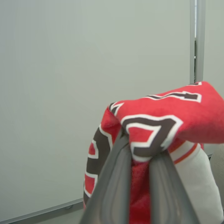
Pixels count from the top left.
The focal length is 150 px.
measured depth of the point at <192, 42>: 649 mm
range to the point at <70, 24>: 529 mm
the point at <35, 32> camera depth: 514 mm
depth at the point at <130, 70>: 619 mm
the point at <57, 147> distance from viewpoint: 637 mm
